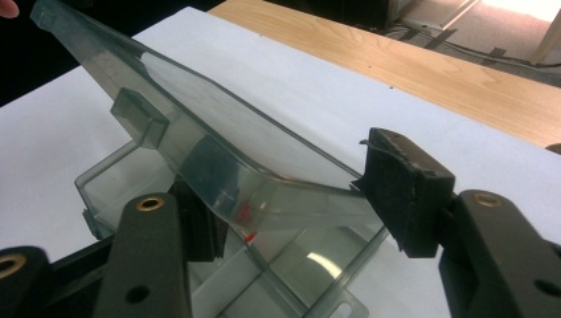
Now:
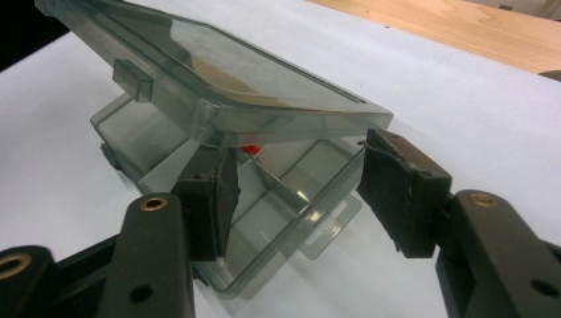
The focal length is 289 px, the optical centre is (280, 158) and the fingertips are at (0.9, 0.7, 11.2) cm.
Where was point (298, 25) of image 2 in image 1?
[299, 80]
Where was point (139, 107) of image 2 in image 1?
[129, 167]
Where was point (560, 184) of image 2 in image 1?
out of view
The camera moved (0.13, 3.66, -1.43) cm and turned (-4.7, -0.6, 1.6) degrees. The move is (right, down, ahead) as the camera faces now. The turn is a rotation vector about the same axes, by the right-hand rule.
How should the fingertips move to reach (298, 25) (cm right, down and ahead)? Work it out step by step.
Same point in image 1: (299, 80)
Lens distortion: small
Without the rotation = (299, 80) rotated by (4.7, 0.6, -1.6) degrees = (300, 53)
Shift in y = 53 − 25 = 28 px
Pixels from centre = 53 − 158 = -105 px
Depth = (focal length × move down − pixels from centre × move ahead) / shift = (289 × 3.66 − (-105) × (-1.43)) / 28 = (1057.74 − 150.15) / 28 = 907.59 / 28 = 32.4 cm
Right of the camera = (x − centre x) × depth / focal length = (298 − 280) × 32.4 / 289 = 2.0 cm
Down from the camera = (y − centre y) × depth / focal length = (25 − 158) × 32.4 / 289 = -14.9 cm
Offset = (right, down, depth) − fingertips = (2.0, -14.9, 32.4) − (0.9, 0.7, 11.2) = (1.1, -15.6, 21.2) cm
If I closed now, would that point be between the fingertips? no
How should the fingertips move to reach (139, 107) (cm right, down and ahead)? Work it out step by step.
Same point in image 1: (129, 167)
Lens distortion: small
Without the rotation = (129, 167) rotated by (4.7, 0.6, -1.6) degrees = (133, 147)
Shift in y = 147 − 107 = 40 px
Pixels from centre = 147 − 158 = -11 px
Depth = (focal length × move down − pixels from centre × move ahead) / shift = (289 × 3.66 − (-11) × (-1.43)) / 40 = (1057.74 − 15.73) / 40 = 1042.01 / 40 = 26.1 cm
Right of the camera = (x − centre x) × depth / focal length = (139 − 280) × 26.1 / 289 = -12.7 cm
Down from the camera = (y − centre y) × depth / focal length = (107 − 158) × 26.1 / 289 = -4.6 cm
Offset = (right, down, depth) − fingertips = (-12.7, -4.6, 26.1) − (0.9, 0.7, 11.2) = (-13.6, -5.3, 14.9) cm
If I closed now, would that point be between the fingertips? no
